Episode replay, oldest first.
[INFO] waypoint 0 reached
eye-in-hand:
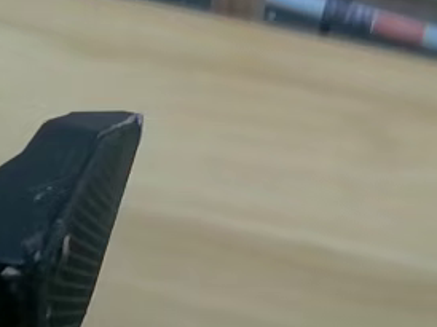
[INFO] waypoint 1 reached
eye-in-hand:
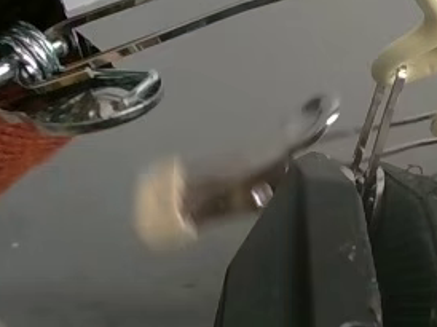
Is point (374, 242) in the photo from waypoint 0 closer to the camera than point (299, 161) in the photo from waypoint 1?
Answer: no
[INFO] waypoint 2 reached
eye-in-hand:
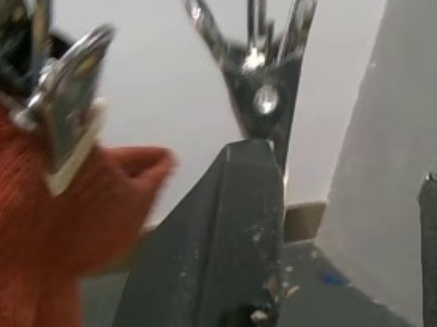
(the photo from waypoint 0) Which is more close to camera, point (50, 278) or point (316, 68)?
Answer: point (50, 278)
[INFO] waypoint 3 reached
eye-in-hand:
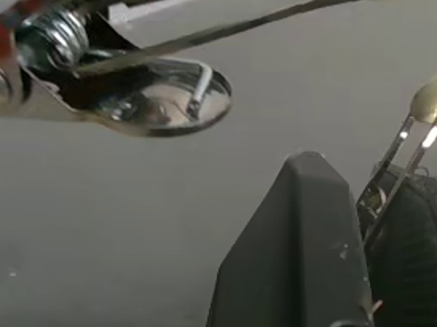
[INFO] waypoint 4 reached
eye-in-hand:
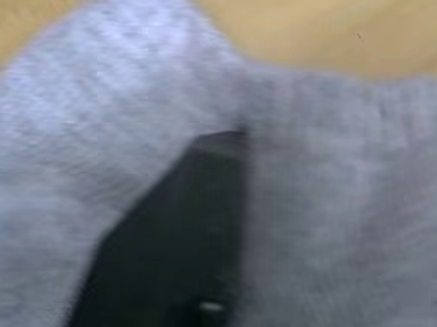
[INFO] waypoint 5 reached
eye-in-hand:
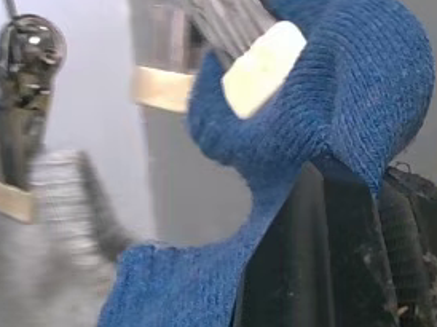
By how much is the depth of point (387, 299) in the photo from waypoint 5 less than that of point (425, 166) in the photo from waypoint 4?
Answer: 3.3 centimetres
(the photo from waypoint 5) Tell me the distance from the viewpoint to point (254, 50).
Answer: 12.7 centimetres
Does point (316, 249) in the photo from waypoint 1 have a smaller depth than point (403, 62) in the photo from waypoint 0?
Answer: yes
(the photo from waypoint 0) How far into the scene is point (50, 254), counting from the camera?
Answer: 6.5 centimetres
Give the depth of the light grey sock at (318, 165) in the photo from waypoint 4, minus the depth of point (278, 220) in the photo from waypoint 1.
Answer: 2.4 centimetres
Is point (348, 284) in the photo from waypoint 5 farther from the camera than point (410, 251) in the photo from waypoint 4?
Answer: no
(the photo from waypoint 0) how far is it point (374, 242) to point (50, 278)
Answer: 18.3 centimetres
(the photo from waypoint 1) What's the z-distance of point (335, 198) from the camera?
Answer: 7.7 centimetres
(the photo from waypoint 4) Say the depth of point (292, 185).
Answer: 10.1 centimetres
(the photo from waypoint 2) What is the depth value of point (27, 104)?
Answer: 12.7 centimetres
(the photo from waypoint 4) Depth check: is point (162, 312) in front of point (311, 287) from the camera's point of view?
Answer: yes
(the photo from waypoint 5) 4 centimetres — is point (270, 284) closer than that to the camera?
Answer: no
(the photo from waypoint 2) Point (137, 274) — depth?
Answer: 7.5 centimetres
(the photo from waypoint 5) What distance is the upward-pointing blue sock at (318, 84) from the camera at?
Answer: 10.6 centimetres
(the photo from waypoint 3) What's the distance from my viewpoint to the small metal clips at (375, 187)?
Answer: 9.7 centimetres
